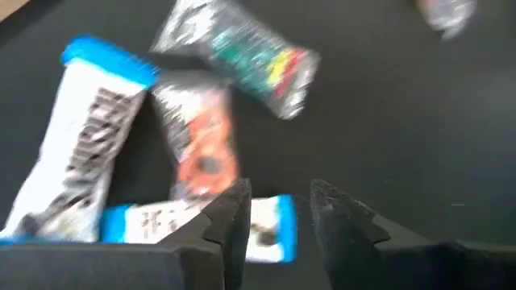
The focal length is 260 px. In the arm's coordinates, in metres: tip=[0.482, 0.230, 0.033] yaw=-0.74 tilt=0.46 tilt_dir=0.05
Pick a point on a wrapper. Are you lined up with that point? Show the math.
Wrapper: at (212, 31)
Spot straight below the gripper: (255, 179)
Offset right in the image: about -0.025 m
Offset up in the image: about 0.073 m
Image right, in the arm's axes = (cos(yaw), sin(yaw)) = (cos(-0.74), sin(-0.74)) = (0.738, -0.674)
Image up, in the arm's axes = (-sin(yaw), cos(yaw)) = (0.674, 0.738)
Move = offset right * image right + offset up * image up = -0.025 * (0.738, -0.674) + 0.073 * (0.674, 0.738) = (0.031, 0.071) m
New position = tip + move = (0.482, 0.230) + (0.031, 0.071) = (0.513, 0.301) m
Distance to move = sqrt(0.031^2 + 0.071^2) = 0.077 m
Lined up (within 0.02 m)? 0.077 >= 0.02, so no
